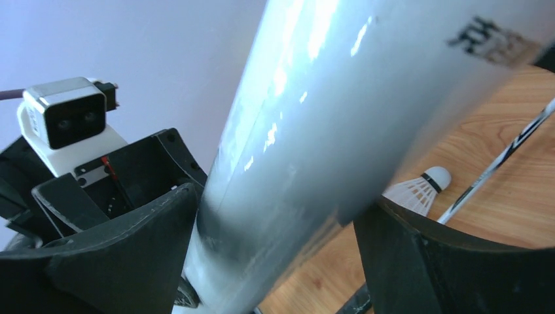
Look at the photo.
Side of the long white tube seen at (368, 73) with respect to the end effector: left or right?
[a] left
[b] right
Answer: b
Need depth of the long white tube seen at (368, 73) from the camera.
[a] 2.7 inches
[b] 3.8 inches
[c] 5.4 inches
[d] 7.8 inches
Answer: a
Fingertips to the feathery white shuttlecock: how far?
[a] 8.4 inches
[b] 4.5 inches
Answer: a
